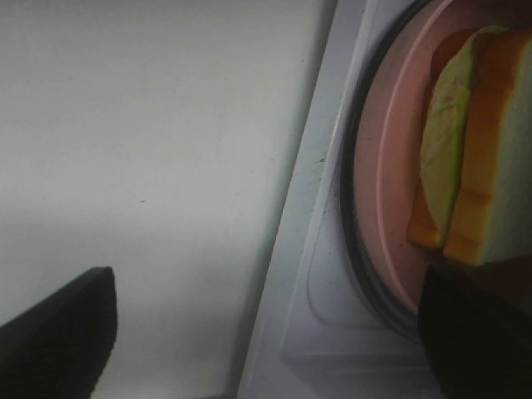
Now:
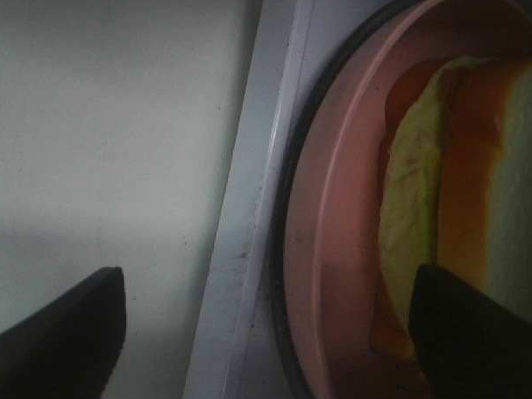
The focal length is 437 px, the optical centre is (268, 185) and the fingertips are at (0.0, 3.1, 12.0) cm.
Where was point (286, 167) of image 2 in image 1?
[355, 103]
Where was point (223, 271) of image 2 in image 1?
[304, 173]
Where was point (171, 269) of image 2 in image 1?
[262, 178]
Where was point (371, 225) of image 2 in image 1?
[415, 146]
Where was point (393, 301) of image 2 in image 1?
[428, 200]
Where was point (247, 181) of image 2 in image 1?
[326, 110]
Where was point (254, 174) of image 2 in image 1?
[332, 103]
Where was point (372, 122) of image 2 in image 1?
[421, 72]
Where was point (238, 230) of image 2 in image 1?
[318, 143]
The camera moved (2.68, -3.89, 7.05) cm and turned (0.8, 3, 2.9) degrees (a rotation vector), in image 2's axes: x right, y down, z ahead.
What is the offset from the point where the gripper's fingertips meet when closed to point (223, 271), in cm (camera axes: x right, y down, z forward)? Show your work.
In image 1: (304, 173)
Lens distortion: small
With the camera's turn undone = (304, 173) rotated by (-0.8, -3, -2.9) degrees = (281, 178)
Disparity in y = 178 - 271 = -93 px
Pixels from centre = 178 - 185 = -7 px
Depth = (focal length * move down - pixels from centre * move ahead) / disparity = (437 * (-3.89) - (-7) * 7.05) / (-93) = (-1699.93 - (-49.35)) / (-93) = -1650.58 / (-93) = 17.7 cm
Right of the camera = (x - centre x) * depth / focal length = (223 - 268) * 17.7 / 437 = -1.8 cm
Down from the camera = (y - centre y) * depth / focal length = (271 - 185) * 17.7 / 437 = 3.5 cm
Offset = (right, down, depth) - fingertips = (-1.8, 3.5, 17.7) - (0.0, 3.1, 12.0) = (-1.8, 0.4, 5.7) cm
If I closed now, would that point be between the fingertips? no
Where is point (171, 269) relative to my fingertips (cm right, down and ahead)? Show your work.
In image 1: (262, 178)
Lens distortion: small
With the camera's turn undone = (262, 178) rotated by (-0.8, -3, -2.9) degrees = (239, 185)
Disparity in y = 185 - 269 = -84 px
Pixels from centre = 185 - 185 = 0 px
Depth = (focal length * move down - pixels from centre * move ahead) / disparity = (437 * (-3.89) - 0 * 7.05) / (-84) = (-1699.93 - 0) / (-84) = -1699.93 / (-84) = 20.2 cm
Right of the camera = (x - centre x) * depth / focal length = (171 - 268) * 20.2 / 437 = -4.5 cm
Down from the camera = (y - centre y) * depth / focal length = (269 - 185) * 20.2 / 437 = 3.9 cm
Offset = (right, down, depth) - fingertips = (-4.5, 3.9, 20.2) - (0.0, 3.1, 12.0) = (-4.5, 0.8, 8.2) cm
If I closed now, would that point be between the fingertips? no
